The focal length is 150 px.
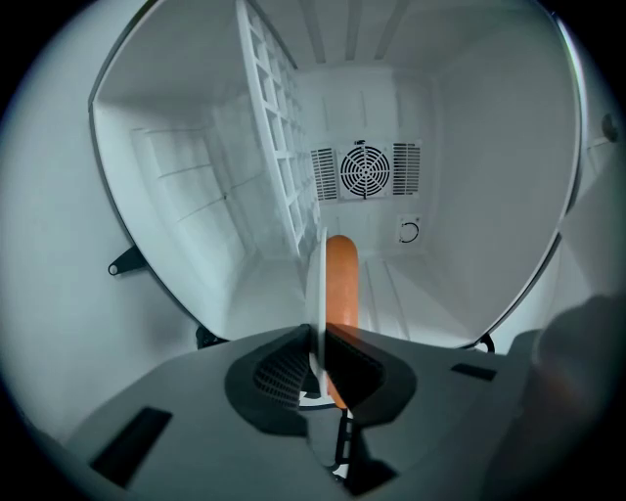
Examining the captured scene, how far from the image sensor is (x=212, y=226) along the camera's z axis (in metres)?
0.218

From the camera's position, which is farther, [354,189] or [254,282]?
[254,282]

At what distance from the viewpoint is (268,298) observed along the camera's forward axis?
0.857 ft

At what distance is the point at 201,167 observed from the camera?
18.6cm

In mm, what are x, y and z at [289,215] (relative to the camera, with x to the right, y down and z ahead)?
(-19, -27, 112)

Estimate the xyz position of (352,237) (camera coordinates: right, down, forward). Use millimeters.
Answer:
(79, -28, 298)

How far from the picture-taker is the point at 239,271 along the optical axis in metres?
0.278

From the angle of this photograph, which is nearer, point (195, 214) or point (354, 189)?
point (195, 214)

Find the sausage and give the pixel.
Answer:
(342, 285)

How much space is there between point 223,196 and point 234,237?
8.2 centimetres

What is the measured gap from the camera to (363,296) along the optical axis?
23.4 cm

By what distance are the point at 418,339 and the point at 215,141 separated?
44.7 cm

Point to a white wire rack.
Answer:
(279, 147)

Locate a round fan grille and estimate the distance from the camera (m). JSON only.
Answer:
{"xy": [364, 171], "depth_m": 0.217}

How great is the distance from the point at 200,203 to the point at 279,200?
0.589ft

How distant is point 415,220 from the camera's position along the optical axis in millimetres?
255

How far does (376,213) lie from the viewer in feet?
0.867

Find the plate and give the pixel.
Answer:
(321, 285)

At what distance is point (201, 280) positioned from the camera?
0.625ft

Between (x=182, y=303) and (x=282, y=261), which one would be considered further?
(x=282, y=261)
